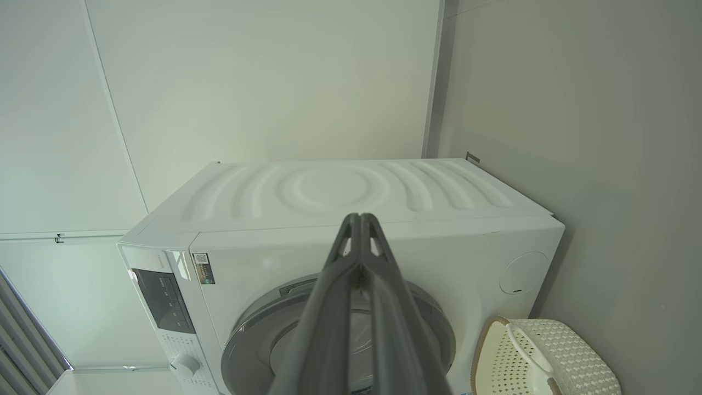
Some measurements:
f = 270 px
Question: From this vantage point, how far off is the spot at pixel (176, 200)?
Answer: 0.569m.

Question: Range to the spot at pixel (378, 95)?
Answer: 1.025m.

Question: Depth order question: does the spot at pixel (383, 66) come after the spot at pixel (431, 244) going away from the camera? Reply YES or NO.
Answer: YES.

